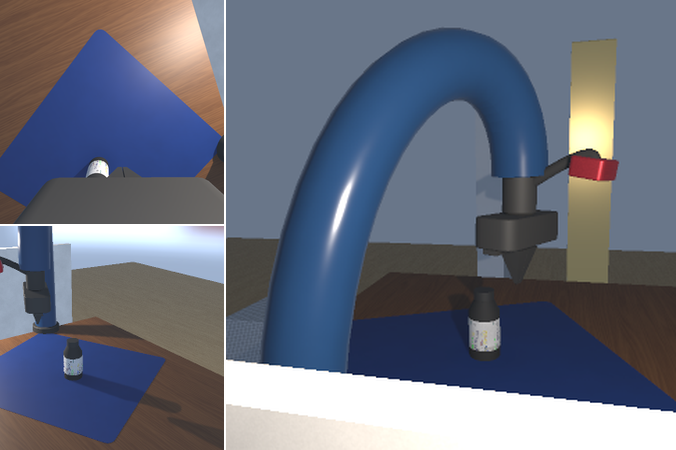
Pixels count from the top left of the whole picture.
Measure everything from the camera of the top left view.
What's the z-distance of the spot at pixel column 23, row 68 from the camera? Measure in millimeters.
252 mm.

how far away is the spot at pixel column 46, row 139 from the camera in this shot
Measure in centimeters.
27.2 cm.

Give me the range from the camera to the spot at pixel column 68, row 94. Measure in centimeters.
26.1 cm.

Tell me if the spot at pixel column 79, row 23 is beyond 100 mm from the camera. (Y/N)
Y.

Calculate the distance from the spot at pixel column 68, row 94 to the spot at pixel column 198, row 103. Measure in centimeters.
29.6 cm.

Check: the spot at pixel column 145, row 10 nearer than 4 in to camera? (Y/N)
N.

